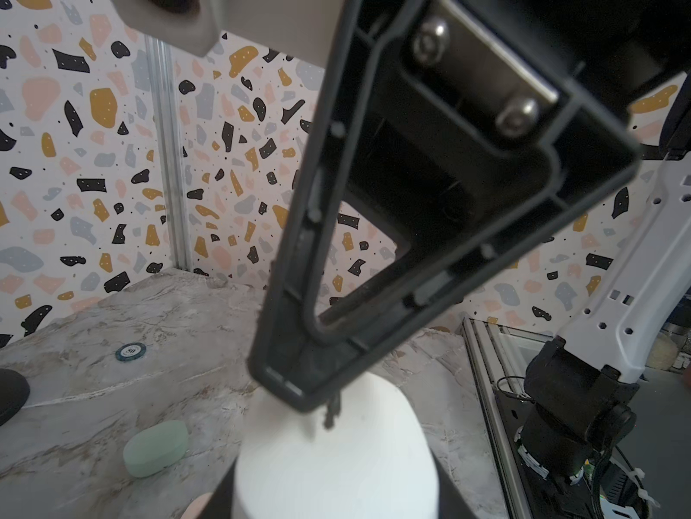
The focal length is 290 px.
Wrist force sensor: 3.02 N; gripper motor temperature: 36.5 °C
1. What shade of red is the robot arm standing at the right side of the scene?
It isn't red; it's white and black.
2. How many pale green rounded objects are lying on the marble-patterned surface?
There is one pale green rounded object on the surface.
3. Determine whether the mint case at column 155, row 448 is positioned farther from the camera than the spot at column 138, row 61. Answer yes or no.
No
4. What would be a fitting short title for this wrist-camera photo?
Robot workspace with terrazzo-patterned walls
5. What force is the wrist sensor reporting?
The wrist sensor is reporting a force of 3.02 N.
